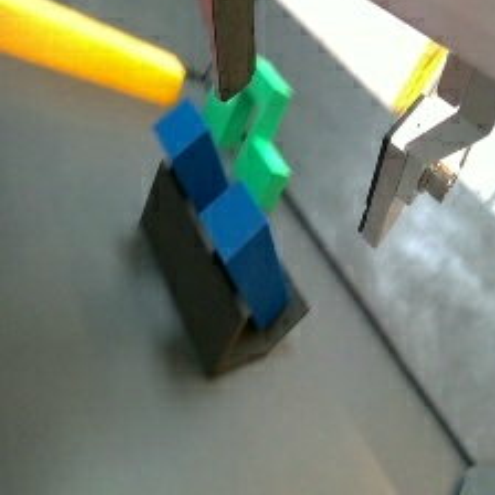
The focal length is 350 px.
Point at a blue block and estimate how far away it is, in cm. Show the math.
Pixel: (184, 133)
Opposite edges: (173, 164), (213, 146)
Size in pixels = √((213 − 173)² + (164 − 146)²) = 44 px
Physical size ≈ 2.9 cm
Distance from the camera = focal length × physical size ÷ size in pixels = 350 × 2.9 ÷ 44 = 23.1 cm
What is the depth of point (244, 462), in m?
0.20
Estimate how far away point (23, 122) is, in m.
0.28
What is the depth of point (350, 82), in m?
0.55
